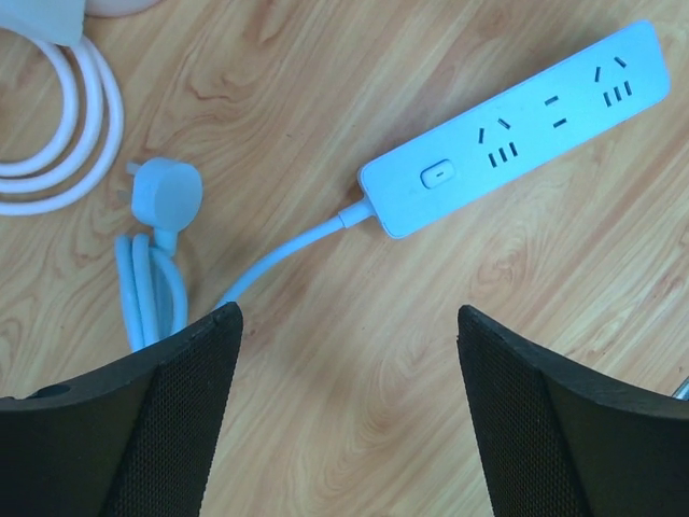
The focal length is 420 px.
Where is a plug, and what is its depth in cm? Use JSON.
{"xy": [168, 185], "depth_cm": 20.5}
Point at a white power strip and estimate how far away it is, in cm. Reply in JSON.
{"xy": [450, 166], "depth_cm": 21.7}
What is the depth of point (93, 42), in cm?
21.5
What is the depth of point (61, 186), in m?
0.226
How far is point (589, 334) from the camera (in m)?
0.278
